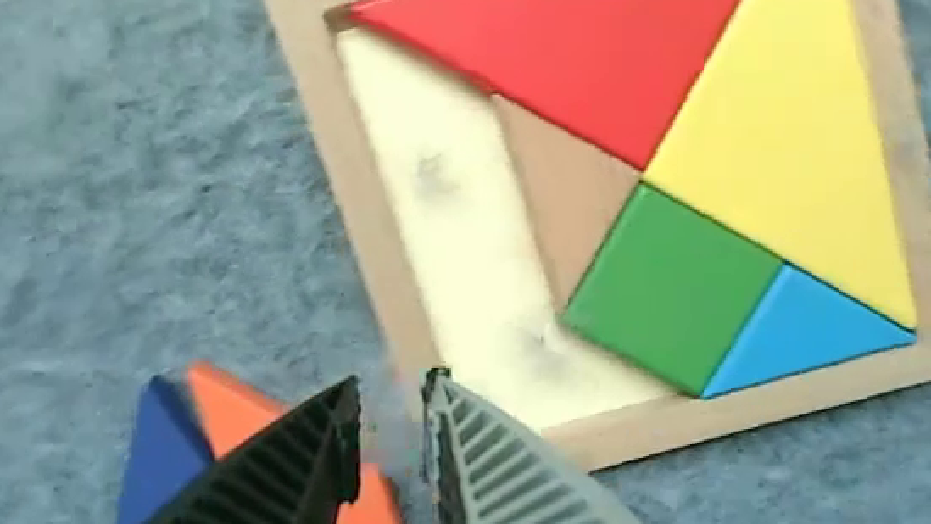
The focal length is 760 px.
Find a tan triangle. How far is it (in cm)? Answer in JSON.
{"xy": [577, 185], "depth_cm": 16.0}
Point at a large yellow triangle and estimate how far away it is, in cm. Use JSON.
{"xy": [772, 146], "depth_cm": 15.8}
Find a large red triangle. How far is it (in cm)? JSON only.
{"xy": [592, 24], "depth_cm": 15.4}
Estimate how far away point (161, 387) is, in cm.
17.6
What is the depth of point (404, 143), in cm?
16.5
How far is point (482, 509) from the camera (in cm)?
9.6
